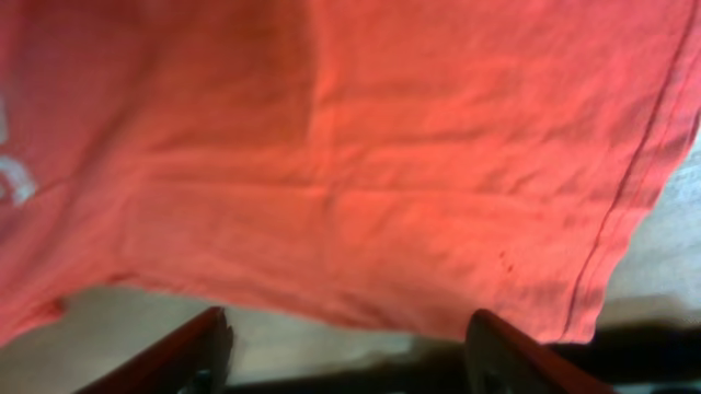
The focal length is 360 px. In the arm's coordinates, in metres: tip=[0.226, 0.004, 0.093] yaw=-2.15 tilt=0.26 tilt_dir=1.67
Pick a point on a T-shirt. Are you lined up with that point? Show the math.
T-shirt: pixel (374, 164)
Where the gripper would land: (391, 151)
Error right in the picture ≈ -0.008 m
Error up in the picture ≈ -0.009 m
Picture right, in the arm's axes = (cos(yaw), sin(yaw)) = (cos(-2.15), sin(-2.15)) = (-0.547, -0.837)
Picture up, in the arm's axes = (-sin(yaw), cos(yaw)) = (0.837, -0.547)
Move = error right × picture right + error up × picture up = -0.008 × (-0.547, -0.837) + (-0.009) × (0.837, -0.547) = (-0.003, 0.012) m
New position = tip + move = (0.226, 0.004) + (-0.003, 0.012) = (0.223, 0.016) m
Distance to move = √((-0.003)² + 0.012²) = 0.012 m
Lined up (within 0.02 m)? 0.012 < 0.02, so yes
